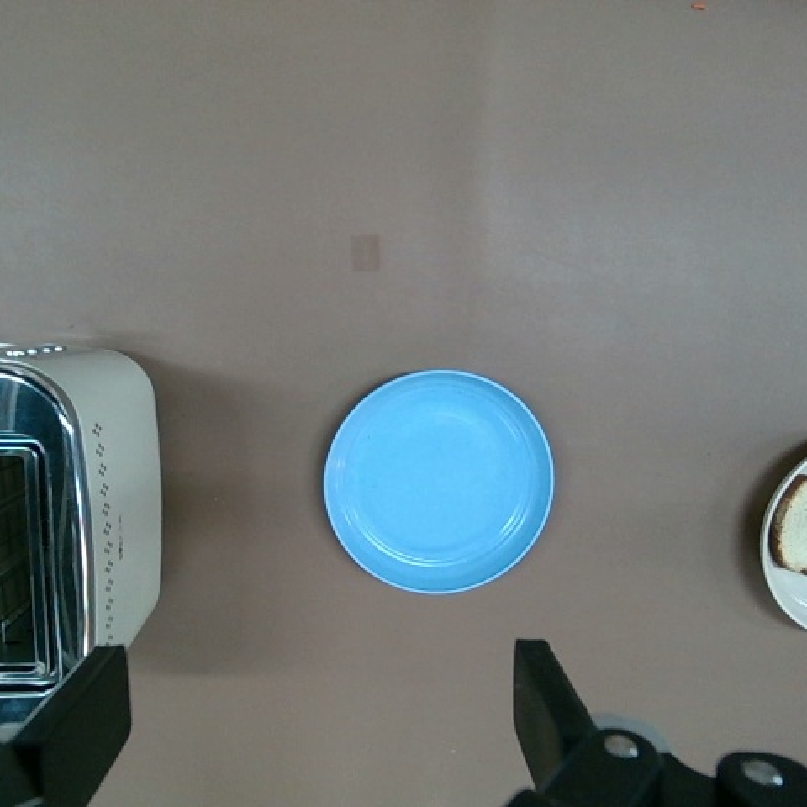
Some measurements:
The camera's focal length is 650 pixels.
depth check: the toaster at 34,437 vs the blue plate at 437,471, which is farther
(a) the toaster
(b) the blue plate
b
I'm curious how wide the blue plate at 437,471 is.
(a) 94.4cm
(b) 43.2cm
(c) 19.8cm
c
